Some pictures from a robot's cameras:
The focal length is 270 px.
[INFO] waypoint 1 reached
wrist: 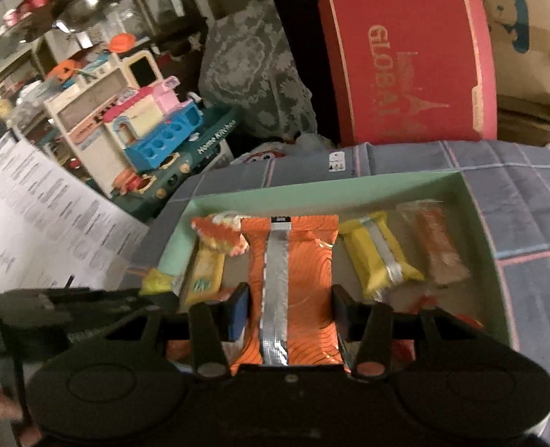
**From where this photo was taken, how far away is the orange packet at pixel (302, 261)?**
0.139m

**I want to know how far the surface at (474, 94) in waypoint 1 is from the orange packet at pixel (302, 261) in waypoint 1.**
0.498m

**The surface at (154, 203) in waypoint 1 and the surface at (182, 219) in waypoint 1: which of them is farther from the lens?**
The surface at (154, 203) in waypoint 1

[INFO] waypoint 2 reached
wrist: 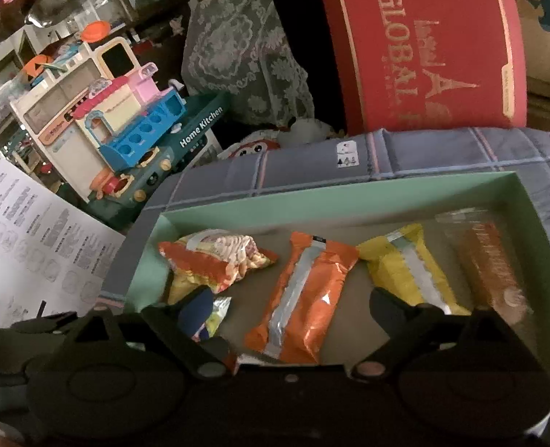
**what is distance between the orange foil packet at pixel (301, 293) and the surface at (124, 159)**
0.619m

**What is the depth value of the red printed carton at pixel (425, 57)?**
0.313m

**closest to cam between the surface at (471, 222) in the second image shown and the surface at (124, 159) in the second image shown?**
The surface at (471, 222) in the second image shown

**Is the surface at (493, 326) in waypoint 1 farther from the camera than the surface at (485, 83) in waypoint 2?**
No

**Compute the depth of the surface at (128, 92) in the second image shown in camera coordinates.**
0.659m

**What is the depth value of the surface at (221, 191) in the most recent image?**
0.380m

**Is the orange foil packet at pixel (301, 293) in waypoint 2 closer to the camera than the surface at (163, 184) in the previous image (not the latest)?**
Yes

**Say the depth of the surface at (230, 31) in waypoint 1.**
0.874m

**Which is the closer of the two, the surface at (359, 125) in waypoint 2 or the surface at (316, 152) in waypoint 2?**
The surface at (316, 152) in waypoint 2

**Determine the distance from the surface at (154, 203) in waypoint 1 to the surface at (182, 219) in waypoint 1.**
0.389m

